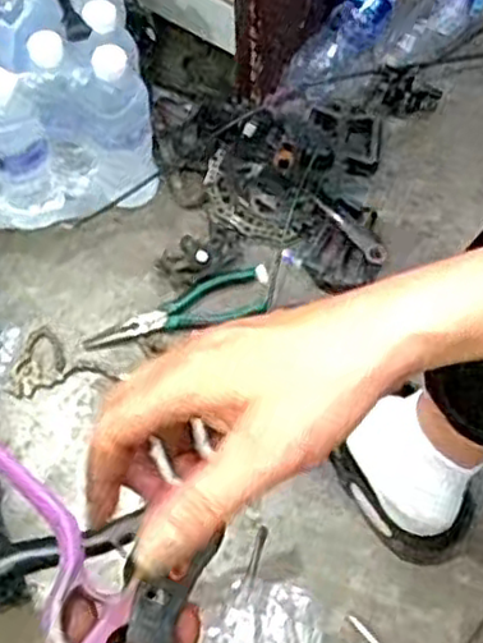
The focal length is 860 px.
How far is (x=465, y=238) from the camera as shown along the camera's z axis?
97.0cm

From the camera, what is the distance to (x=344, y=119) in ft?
3.320

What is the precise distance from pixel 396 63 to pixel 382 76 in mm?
26

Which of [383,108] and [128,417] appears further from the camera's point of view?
[383,108]

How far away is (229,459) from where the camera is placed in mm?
337

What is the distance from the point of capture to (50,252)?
956 millimetres

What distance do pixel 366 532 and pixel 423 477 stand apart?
0.121 metres

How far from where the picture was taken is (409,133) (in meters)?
1.029

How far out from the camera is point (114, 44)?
32.16 inches

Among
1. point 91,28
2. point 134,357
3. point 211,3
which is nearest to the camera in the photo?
point 91,28

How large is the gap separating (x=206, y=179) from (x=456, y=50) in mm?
378

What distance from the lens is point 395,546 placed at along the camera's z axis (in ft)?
2.672

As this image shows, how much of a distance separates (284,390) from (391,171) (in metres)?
0.710

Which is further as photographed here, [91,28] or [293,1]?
[293,1]

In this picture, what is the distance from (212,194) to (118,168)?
0.392ft

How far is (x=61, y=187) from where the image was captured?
0.939 m

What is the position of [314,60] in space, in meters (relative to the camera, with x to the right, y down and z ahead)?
(0.088, -0.313, 1.008)

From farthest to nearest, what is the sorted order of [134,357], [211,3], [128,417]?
1. [211,3]
2. [134,357]
3. [128,417]

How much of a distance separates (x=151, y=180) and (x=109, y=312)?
155mm

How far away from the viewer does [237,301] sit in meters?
0.940

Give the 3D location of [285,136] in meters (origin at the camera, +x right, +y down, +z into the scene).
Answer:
(0.051, -0.216, 0.986)

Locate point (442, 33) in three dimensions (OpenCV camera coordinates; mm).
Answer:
(263, -377, 1095)
